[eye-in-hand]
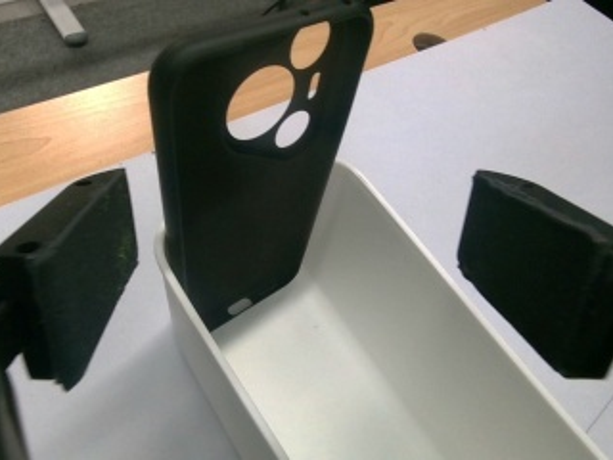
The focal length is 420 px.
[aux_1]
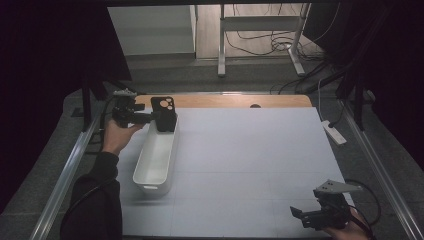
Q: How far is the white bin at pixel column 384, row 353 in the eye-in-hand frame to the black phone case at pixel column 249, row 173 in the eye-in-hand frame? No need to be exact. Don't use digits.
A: thirteen centimetres
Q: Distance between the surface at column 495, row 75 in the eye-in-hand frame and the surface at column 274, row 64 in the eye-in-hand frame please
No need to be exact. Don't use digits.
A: thirty-eight centimetres
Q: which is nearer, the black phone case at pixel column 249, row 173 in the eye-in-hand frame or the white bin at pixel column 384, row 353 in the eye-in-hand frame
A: the black phone case
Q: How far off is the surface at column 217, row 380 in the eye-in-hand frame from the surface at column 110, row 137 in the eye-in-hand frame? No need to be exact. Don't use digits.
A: twenty-three centimetres
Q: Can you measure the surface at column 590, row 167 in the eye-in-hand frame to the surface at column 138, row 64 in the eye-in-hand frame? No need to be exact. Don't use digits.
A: one hundred twenty-eight centimetres
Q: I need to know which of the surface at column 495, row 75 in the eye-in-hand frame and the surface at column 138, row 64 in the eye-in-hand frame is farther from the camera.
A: the surface at column 138, row 64 in the eye-in-hand frame
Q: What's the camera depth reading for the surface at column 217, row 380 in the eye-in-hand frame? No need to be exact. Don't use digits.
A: fifteen centimetres
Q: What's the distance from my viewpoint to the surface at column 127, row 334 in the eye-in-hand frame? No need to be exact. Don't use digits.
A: twenty-two centimetres
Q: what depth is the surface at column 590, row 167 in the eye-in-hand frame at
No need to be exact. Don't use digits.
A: thirty-nine centimetres
